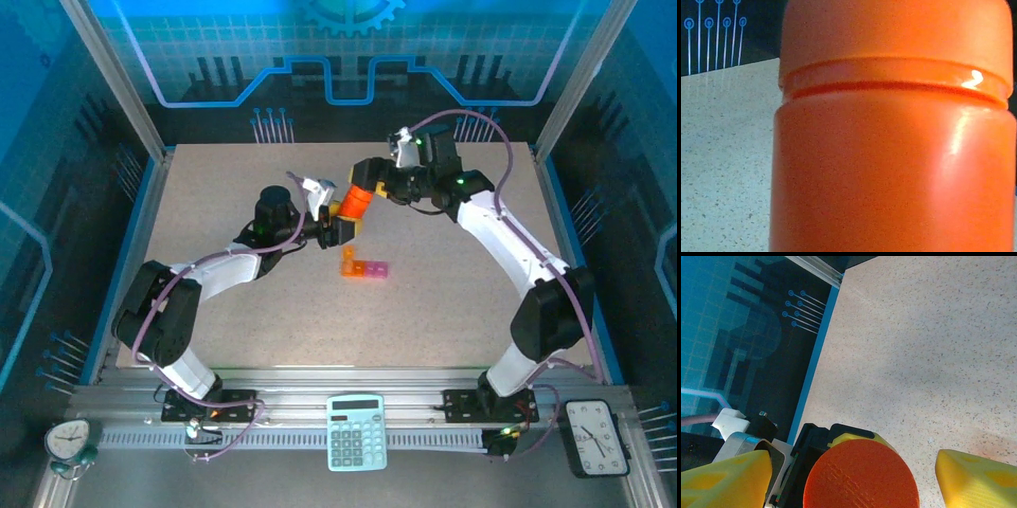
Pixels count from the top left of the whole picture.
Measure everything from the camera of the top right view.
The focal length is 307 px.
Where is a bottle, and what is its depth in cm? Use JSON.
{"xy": [891, 189], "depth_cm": 4.8}
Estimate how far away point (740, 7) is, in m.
0.54
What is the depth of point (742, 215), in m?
0.35
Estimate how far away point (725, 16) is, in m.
0.52
